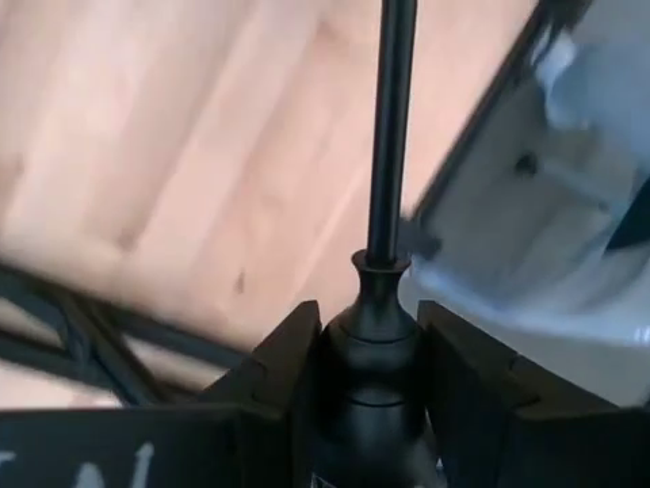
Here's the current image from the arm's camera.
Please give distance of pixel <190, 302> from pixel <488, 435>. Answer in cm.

Around 34.6 cm, point to point.

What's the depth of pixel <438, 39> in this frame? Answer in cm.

I'd say 34.9 cm.

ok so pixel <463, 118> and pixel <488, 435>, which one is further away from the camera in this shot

Pixel <463, 118> lies farther out.

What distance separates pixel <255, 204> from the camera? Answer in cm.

Close to 36.4 cm.

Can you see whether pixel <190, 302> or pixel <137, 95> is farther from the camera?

Pixel <190, 302>.

